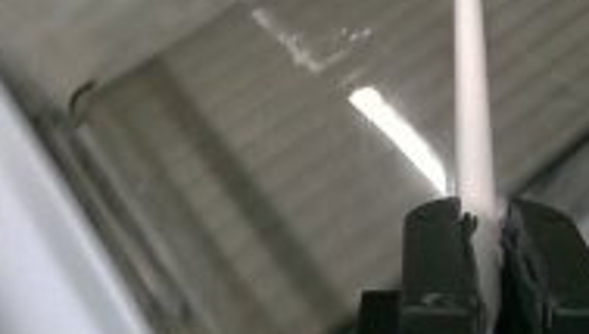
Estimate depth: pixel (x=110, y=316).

Its depth is about 0.228 m.

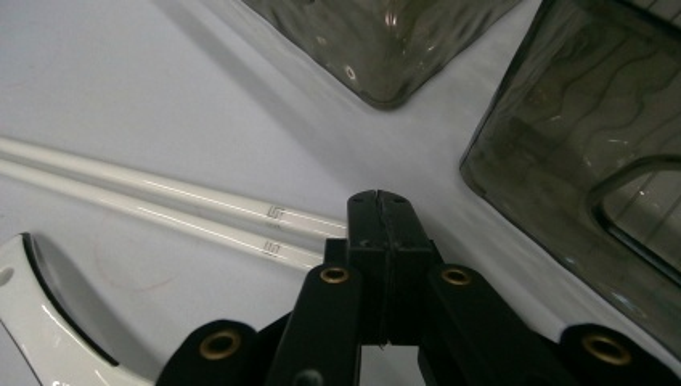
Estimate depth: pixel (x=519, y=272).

Its depth is about 0.111 m.

